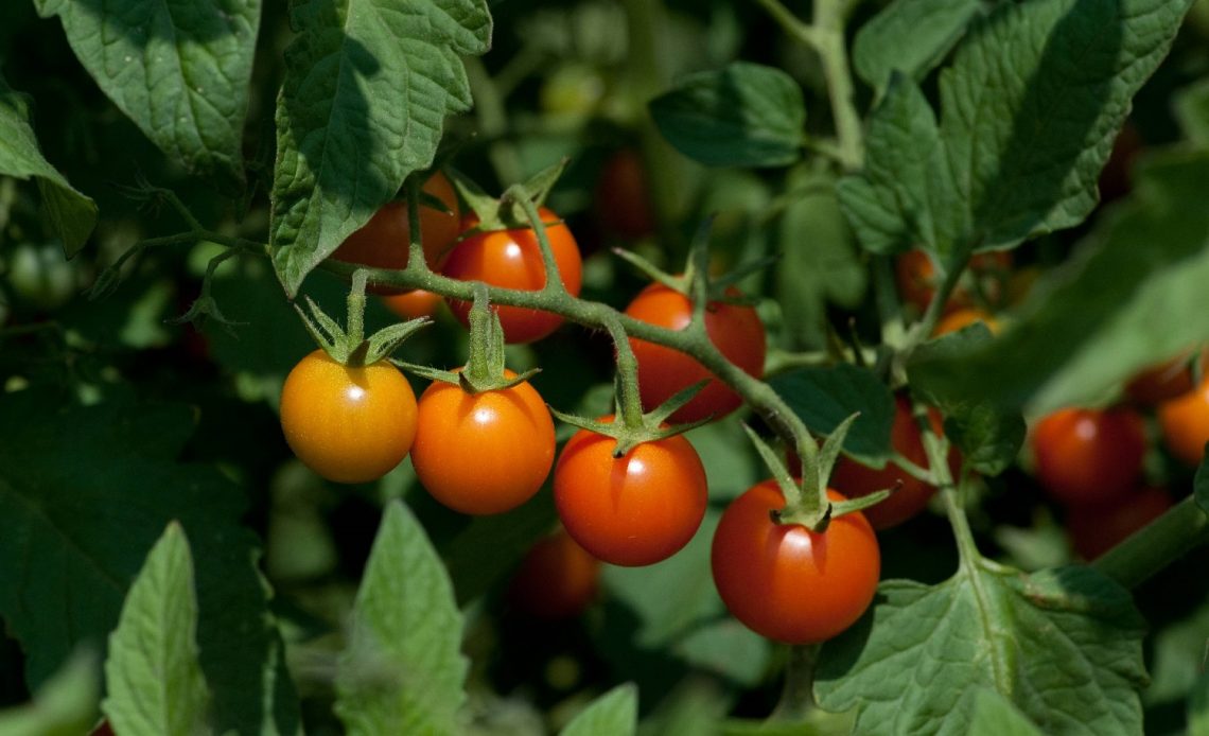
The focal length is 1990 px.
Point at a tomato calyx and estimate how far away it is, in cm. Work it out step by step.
Position in the image: (354, 329)
Edges: (299, 315), (431, 322)
Apparent size = sqrt((431 - 299)**2 + (322 - 315)**2) = 132 px
Actual size ~ 2.2 cm
Distance = focal length * actual size / apparent size = 1990 * 2.2 / 132 = 33.2 cm
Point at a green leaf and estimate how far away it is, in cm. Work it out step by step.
Position in the image: (992, 651)
Edges: (820, 664), (1139, 644)
Apparent size = sqrt((1139 - 820)**2 + (664 - 644)**2) = 320 px
Actual size ~ 5.6 cm
Distance = focal length * actual size / apparent size = 1990 * 5.6 / 320 = 34.8 cm
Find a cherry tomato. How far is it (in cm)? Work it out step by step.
Position in the image: (793, 570)
Edges: (714, 540), (872, 597)
Apparent size = sqrt((872 - 714)**2 + (597 - 540)**2) = 168 px
Actual size ~ 2.9 cm
Distance = focal length * actual size / apparent size = 1990 * 2.9 / 168 = 34.4 cm
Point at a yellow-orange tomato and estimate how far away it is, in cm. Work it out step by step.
Position in the image: (483, 447)
Edges: (413, 447), (554, 447)
Apparent size = 554 - 413 = 141 px
Actual size ~ 2.4 cm
Distance = focal length * actual size / apparent size = 1990 * 2.4 / 141 = 33.9 cm
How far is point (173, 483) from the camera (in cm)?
38.5
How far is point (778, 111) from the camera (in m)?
0.412
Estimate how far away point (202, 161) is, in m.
0.311
